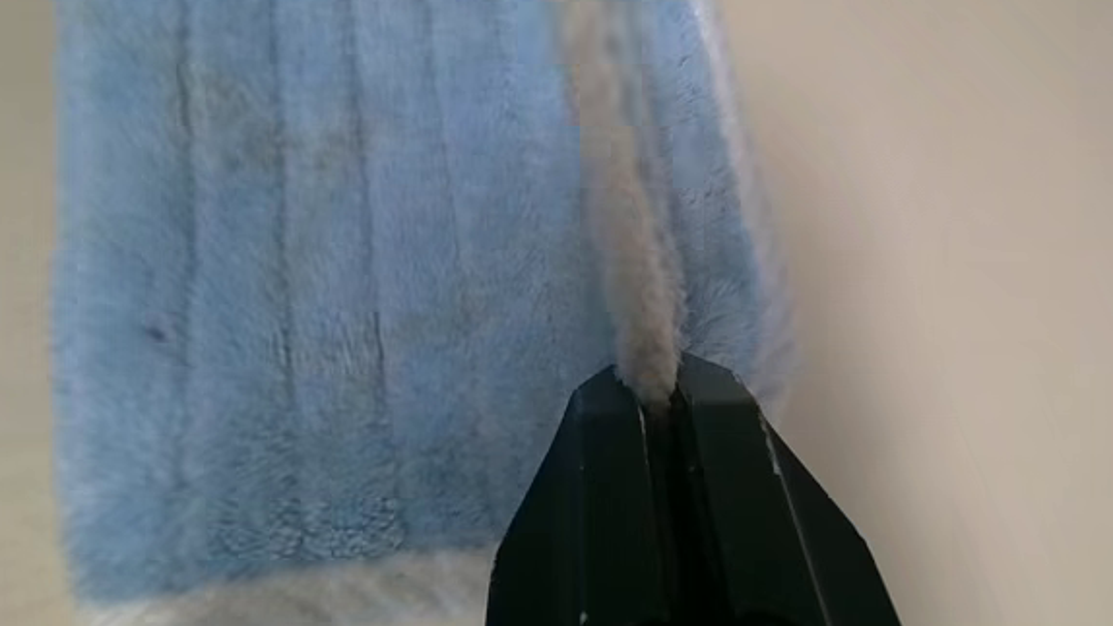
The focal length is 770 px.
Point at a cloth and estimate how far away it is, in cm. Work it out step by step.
Location: (406, 167)
Edges: (55, 276), (780, 276)
Size in the image = 780 - 55 = 725 px
Real size ≈ 10.5 cm
Distance = focal length × real size / size in the image = 770 × 10.5 / 725 = 11.2 cm
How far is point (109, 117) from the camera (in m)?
0.113
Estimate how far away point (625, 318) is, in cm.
9.5
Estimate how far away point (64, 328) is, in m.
0.104
